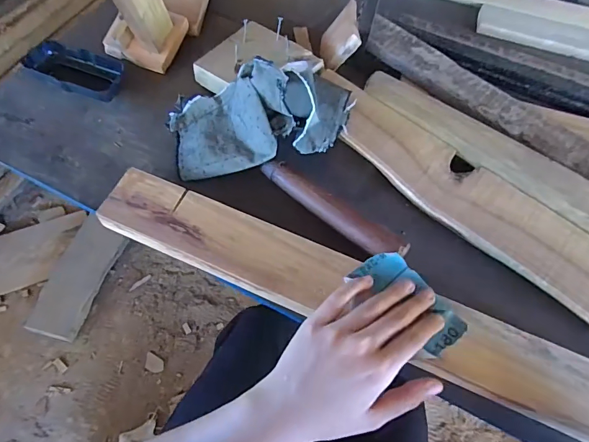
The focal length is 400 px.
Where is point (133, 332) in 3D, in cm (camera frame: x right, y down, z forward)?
(-42.2, 29.2, 103.6)

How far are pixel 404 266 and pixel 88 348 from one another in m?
0.943

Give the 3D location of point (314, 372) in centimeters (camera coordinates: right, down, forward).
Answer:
(1.4, 10.6, 28.4)

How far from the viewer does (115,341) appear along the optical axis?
3.350 ft

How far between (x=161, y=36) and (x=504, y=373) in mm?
478

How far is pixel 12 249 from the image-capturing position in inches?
42.68

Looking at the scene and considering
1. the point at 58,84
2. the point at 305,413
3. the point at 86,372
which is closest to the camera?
the point at 305,413

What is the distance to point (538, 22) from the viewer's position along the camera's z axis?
1.928 ft

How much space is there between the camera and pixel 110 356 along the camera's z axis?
1001 mm

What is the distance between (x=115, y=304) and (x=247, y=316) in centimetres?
57.7

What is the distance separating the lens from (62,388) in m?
0.949

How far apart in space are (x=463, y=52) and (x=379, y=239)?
300mm

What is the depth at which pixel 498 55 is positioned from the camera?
0.517 metres

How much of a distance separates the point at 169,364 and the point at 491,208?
877 millimetres

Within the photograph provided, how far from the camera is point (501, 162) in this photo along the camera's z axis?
414mm

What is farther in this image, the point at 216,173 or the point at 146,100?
the point at 146,100

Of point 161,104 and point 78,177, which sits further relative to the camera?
point 161,104

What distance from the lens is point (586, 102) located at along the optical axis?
504 millimetres

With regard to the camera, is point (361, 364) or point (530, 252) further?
point (530, 252)

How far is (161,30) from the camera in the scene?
454mm

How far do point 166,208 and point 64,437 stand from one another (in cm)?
85.3

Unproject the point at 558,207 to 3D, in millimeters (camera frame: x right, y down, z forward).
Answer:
(248, -12, 396)

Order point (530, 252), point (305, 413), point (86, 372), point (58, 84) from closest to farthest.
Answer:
point (305, 413) < point (530, 252) < point (58, 84) < point (86, 372)
